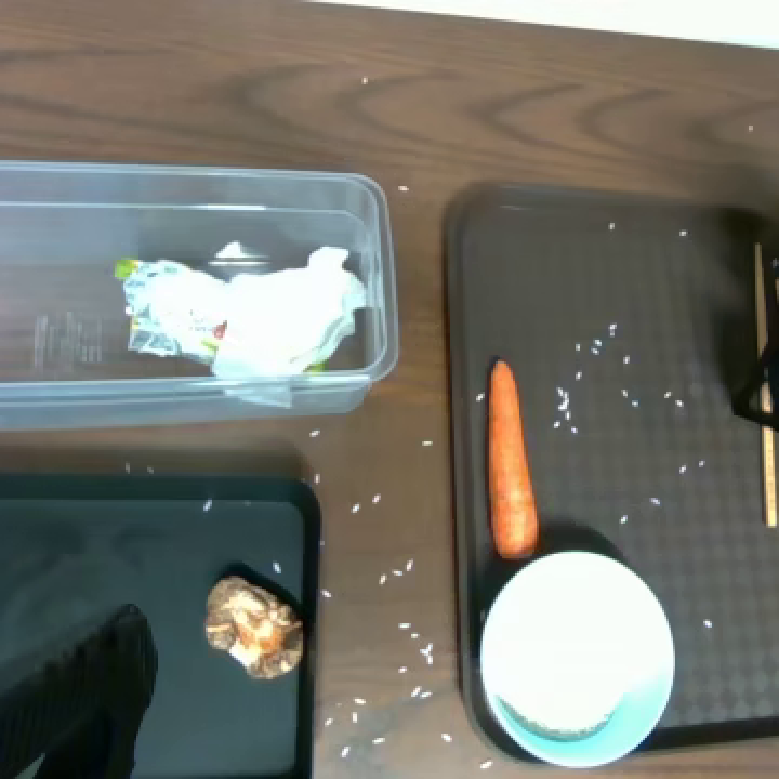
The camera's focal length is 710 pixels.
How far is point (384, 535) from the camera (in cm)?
45.9
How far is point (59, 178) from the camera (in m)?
0.391
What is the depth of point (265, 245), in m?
0.468
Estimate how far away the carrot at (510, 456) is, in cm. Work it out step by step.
True size ~ 13.4 cm
Edges: (504, 362), (517, 556)
Size in pixels = sqrt((517 - 504)**2 + (556 - 362)**2) = 194 px
Distance from the camera = focal length * true size / size in pixels = 710 * 13.4 / 194 = 49.0 cm
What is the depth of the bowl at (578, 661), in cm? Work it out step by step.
True size ~ 11.9 cm
Edges: (481, 659), (674, 659)
Size in pixels = 674 - 481 = 193 px
Distance from the camera = focal length * true size / size in pixels = 710 * 11.9 / 193 = 43.8 cm
